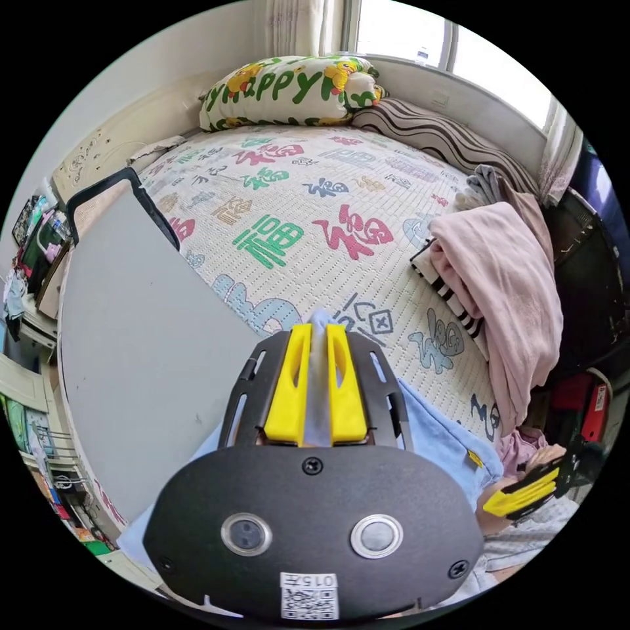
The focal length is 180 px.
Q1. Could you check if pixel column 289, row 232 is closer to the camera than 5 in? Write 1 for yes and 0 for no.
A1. 0

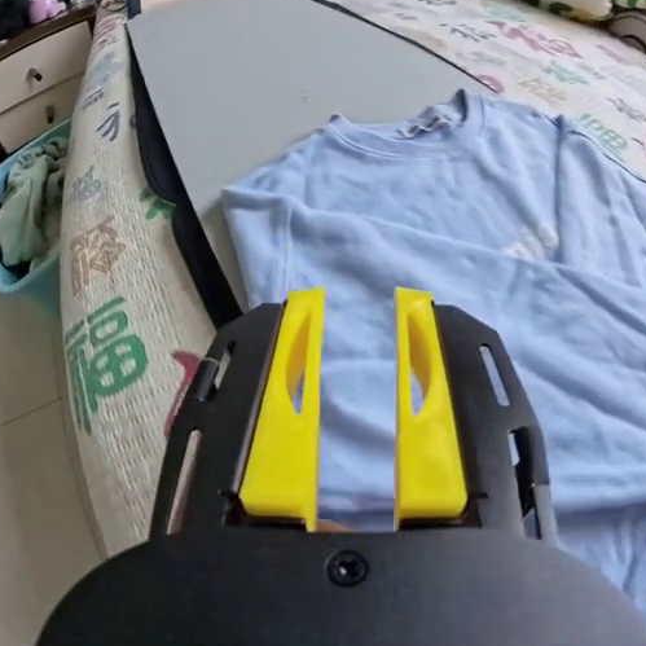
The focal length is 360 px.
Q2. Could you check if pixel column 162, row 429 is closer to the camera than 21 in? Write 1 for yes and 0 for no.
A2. 1

